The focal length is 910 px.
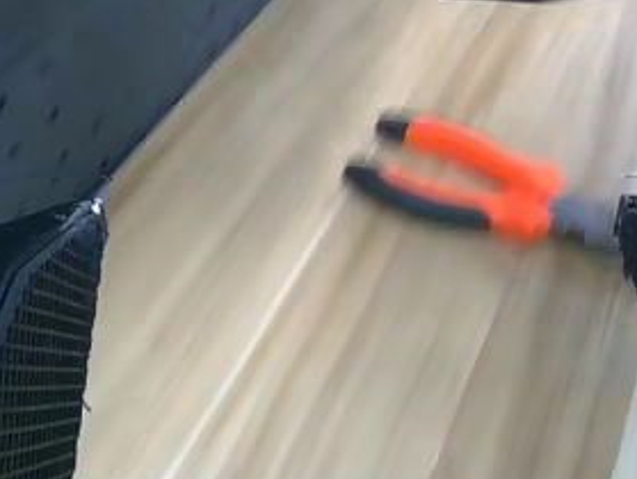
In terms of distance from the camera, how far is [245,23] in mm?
470

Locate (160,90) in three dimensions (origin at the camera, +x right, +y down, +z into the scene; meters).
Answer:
(-0.073, -0.069, 0.410)

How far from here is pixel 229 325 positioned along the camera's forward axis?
0.357 metres

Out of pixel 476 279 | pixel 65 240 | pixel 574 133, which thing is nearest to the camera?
pixel 65 240

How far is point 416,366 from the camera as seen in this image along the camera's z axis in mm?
351

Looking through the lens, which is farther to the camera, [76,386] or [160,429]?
[160,429]

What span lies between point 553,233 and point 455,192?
0.148ft

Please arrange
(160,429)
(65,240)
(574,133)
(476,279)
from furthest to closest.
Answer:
1. (574,133)
2. (476,279)
3. (160,429)
4. (65,240)

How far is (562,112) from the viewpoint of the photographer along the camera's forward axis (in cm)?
44.4

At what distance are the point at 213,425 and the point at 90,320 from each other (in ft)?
0.787

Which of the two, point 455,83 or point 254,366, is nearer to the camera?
point 254,366

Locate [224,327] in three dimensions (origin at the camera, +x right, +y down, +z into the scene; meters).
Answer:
(-0.037, 0.034, 0.356)

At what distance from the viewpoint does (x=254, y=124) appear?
426 mm

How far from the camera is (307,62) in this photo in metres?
0.457

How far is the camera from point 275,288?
0.369 metres

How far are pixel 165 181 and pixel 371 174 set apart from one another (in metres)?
0.091

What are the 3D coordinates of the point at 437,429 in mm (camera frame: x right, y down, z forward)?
(43, 68, 335)

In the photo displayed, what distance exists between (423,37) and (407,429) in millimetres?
227

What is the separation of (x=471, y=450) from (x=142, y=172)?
0.184m

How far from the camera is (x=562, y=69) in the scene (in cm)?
46.4

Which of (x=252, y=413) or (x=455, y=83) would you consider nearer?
(x=252, y=413)

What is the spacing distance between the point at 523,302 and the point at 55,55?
20.7cm

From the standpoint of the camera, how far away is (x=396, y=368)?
35.0 cm
